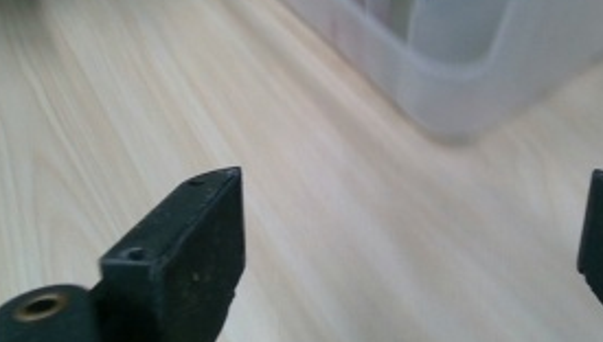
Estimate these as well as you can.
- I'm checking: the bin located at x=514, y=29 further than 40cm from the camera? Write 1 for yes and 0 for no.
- 0
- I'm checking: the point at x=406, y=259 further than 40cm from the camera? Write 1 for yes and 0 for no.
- 0
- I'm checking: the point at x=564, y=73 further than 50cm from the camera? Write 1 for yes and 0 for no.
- 0
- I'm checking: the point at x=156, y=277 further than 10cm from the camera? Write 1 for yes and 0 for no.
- 0
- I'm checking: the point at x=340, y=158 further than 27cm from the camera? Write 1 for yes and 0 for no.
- 0
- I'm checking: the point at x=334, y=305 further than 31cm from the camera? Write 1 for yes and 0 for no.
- 0
